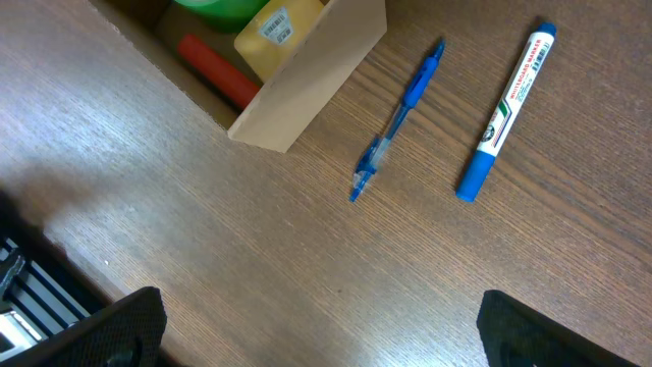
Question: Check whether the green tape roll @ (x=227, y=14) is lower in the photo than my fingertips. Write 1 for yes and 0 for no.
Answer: 0

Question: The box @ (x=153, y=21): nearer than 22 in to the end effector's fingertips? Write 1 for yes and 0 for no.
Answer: 1

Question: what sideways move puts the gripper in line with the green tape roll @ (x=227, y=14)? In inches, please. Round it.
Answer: left 3 in

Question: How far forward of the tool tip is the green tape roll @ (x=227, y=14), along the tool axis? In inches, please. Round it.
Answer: approx. 9 in

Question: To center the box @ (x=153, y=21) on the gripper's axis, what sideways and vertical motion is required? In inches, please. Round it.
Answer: left 7 in, up 3 in

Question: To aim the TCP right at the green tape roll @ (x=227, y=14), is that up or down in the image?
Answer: up

